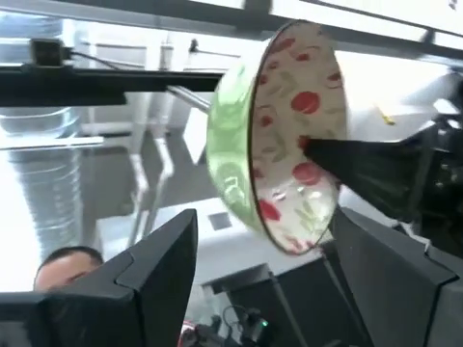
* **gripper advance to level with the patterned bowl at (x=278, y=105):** 11.1 cm.
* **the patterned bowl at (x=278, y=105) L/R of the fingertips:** Right.
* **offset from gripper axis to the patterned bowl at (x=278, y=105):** 1.2 cm right, 2.5 cm up.
